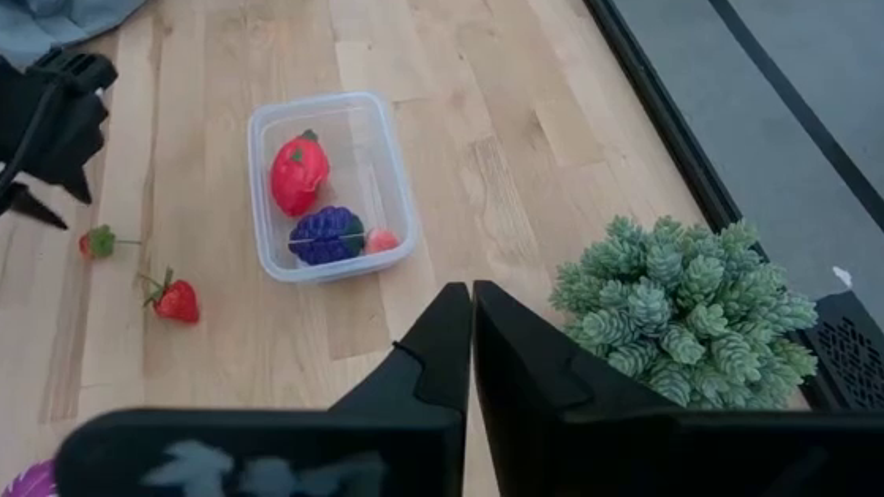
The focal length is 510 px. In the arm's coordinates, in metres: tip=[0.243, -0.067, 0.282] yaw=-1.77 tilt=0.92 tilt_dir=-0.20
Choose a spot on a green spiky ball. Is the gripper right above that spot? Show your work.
Green spiky ball: at (687, 315)
Where the gripper would land: (431, 463)
Error right in the picture ≈ 0.144 m
Error up in the picture ≈ 0.065 m
Picture right, in the arm's axes = (cos(yaw), sin(yaw)) = (cos(-1.77), sin(-1.77)) = (-0.198, -0.980)
Picture up, in the arm's axes = (-sin(yaw), cos(yaw)) = (0.980, -0.198)
Move = error right × picture right + error up × picture up = 0.144 × (-0.198, -0.980) + 0.065 × (0.980, -0.198) = (0.035, -0.154) m
Goal = tip + move = (0.243, -0.067) + (0.035, -0.154) = (0.278, -0.221) m
Distance to move = √(0.035² + (-0.154)²) = 0.158 m
Lined up (within 0.02 m)? 0.158 ≥ 0.02, so no
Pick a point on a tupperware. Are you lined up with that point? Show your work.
Tupperware: at (331, 187)
Where the gripper would land: (431, 463)
Error right in the picture ≈ -0.090 m
Error up in the picture ≈ 0.229 m
Picture right, in the arm's axes = (cos(yaw), sin(yaw)) = (cos(-1.77), sin(-1.77)) = (-0.198, -0.980)
Picture up, in the arm's axes = (-sin(yaw), cos(yaw)) = (0.980, -0.198)
Move = error right × picture right + error up × picture up = -0.090 × (-0.198, -0.980) + 0.229 × (0.980, -0.198) = (0.242, 0.043) m
Goal = tip + move = (0.243, -0.067) + (0.242, 0.043) = (0.485, -0.024) m
Distance to move = √(0.242² + 0.043²) = 0.246 m
Lined up (within 0.02 m)? 0.246 ≥ 0.02, so no
